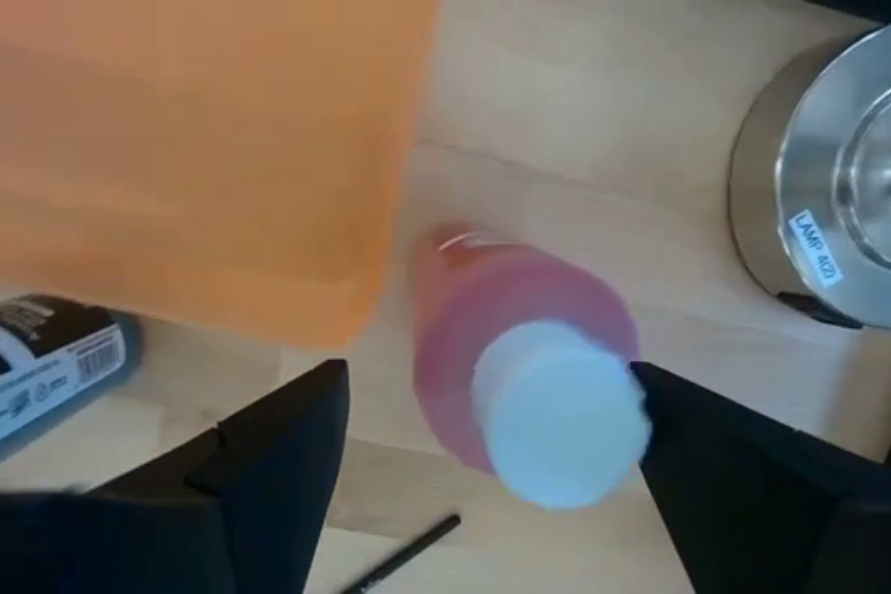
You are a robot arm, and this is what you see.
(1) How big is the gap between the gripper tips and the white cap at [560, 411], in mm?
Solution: Approximately 25 millimeters
